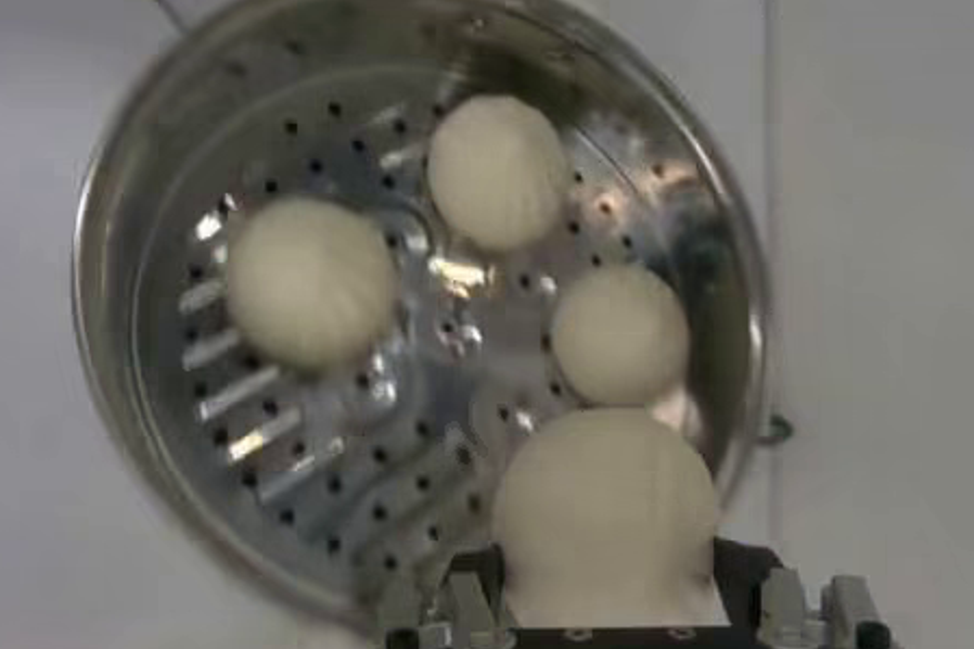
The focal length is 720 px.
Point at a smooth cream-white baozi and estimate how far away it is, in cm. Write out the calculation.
Pixel: (311, 274)
Edges: (284, 361), (335, 207)
Span in pixels = √((335 - 284)² + (361 - 207)²) = 162 px
True span ≈ 7.3 cm
Distance = focal length · true span / span in pixels = 720 · 7.3 / 162 = 32.4 cm
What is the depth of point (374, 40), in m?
0.349
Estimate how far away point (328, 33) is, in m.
0.329
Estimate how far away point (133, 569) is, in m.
0.423
